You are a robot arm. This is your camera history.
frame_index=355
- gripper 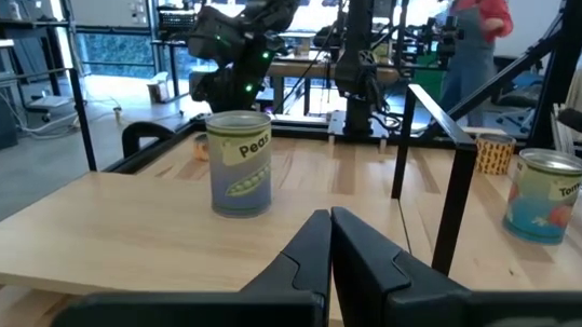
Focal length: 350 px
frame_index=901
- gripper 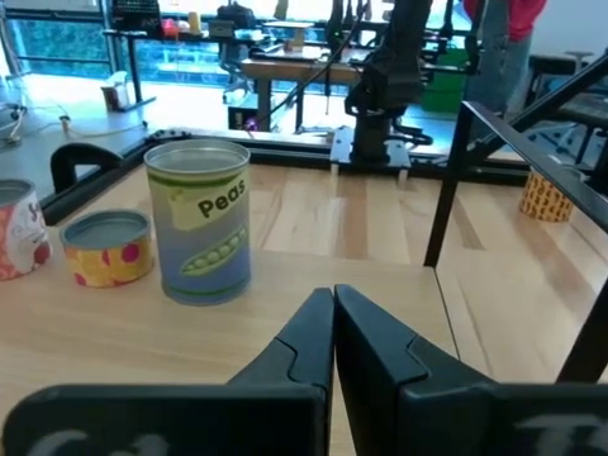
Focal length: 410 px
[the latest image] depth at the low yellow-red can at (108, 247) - 0.29 m
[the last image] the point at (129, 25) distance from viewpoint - 3.48 m
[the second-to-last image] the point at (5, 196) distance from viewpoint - 2.15 m
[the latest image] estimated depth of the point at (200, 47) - 3.64 m
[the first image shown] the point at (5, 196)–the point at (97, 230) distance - 2.39 m
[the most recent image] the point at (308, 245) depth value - 0.45 m
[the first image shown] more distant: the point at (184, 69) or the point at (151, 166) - the point at (184, 69)
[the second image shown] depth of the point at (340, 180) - 0.63 m
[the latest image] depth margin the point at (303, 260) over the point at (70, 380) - 0.12 m
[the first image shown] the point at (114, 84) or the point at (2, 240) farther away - the point at (114, 84)
